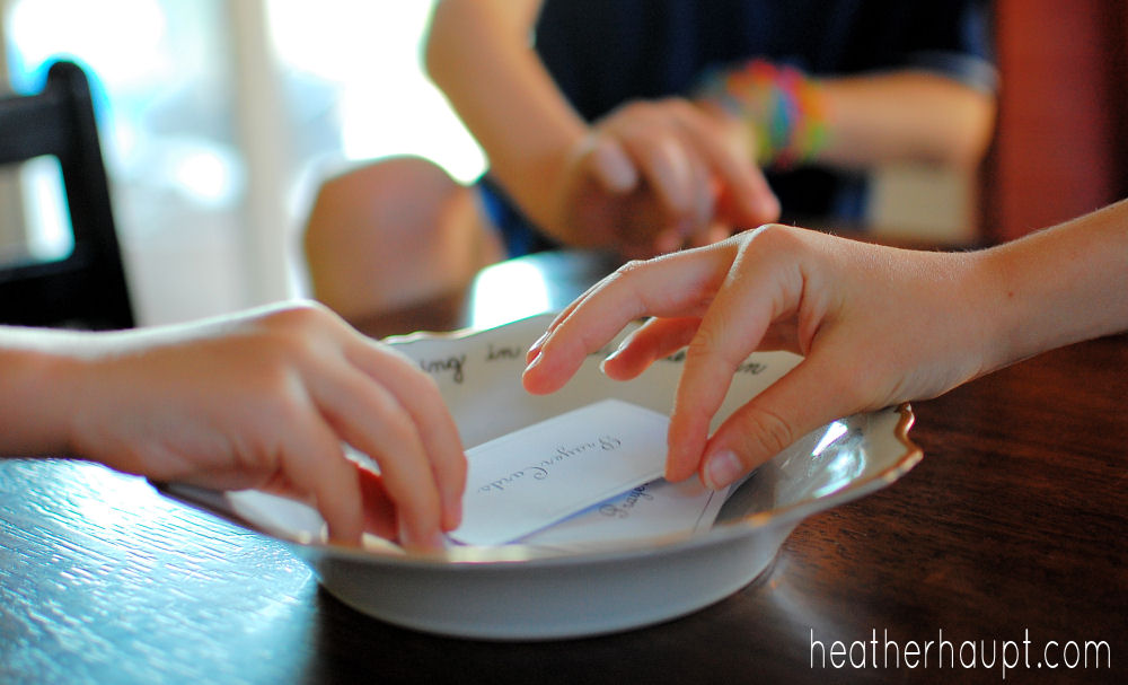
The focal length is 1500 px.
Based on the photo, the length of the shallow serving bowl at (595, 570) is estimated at 21 centimeters.
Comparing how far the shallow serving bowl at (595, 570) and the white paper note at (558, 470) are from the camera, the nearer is the shallow serving bowl.
